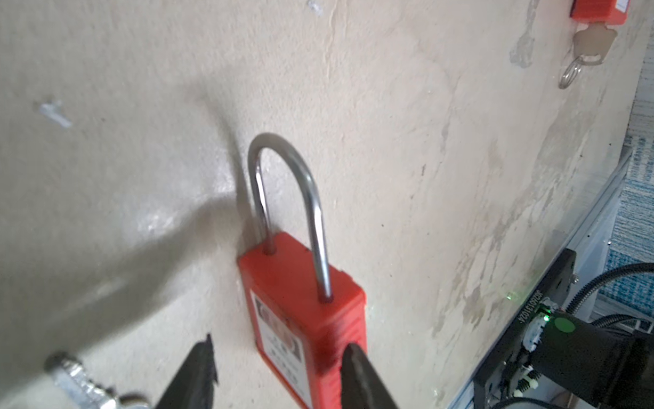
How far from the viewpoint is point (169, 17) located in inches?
3.10

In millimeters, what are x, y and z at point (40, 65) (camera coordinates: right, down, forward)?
(-59, -27, 64)

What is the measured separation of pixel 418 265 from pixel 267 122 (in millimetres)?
135

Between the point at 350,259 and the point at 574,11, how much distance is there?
0.226 meters

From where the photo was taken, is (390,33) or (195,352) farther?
(390,33)

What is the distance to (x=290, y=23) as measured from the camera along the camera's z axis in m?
0.103

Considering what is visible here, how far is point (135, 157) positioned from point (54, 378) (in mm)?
58

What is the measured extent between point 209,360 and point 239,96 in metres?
0.066

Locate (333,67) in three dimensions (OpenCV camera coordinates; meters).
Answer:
(0.002, -0.044, 0.121)

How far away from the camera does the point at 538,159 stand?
0.971ft

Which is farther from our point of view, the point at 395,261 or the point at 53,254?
the point at 395,261

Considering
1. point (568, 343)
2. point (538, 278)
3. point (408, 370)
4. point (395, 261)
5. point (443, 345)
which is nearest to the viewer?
point (395, 261)

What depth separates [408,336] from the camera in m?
0.232

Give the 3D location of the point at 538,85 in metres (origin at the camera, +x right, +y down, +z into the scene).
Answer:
(0.138, -0.076, 0.251)

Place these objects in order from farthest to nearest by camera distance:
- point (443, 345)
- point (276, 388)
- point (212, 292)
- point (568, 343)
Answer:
point (568, 343)
point (443, 345)
point (276, 388)
point (212, 292)

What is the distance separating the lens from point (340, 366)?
10.2 centimetres

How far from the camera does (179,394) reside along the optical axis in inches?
2.97

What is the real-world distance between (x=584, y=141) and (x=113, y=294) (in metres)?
0.420

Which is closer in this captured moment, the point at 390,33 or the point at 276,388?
the point at 390,33

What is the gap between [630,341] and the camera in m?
0.359

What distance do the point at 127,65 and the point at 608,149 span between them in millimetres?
526

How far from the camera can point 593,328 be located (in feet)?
1.265

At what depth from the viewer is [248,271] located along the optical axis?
0.115 m
